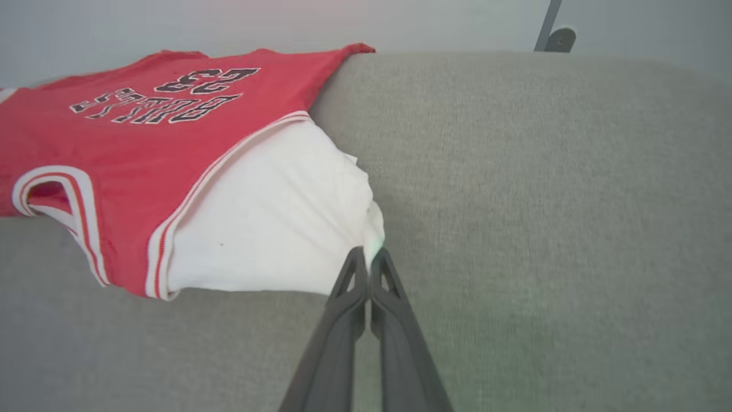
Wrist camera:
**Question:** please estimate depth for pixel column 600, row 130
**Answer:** 9.3 in.

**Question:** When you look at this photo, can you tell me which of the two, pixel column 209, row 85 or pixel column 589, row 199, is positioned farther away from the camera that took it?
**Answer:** Pixel column 209, row 85.

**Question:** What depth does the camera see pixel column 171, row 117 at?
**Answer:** 10.9 in.

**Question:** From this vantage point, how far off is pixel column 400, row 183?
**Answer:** 8.8 in.

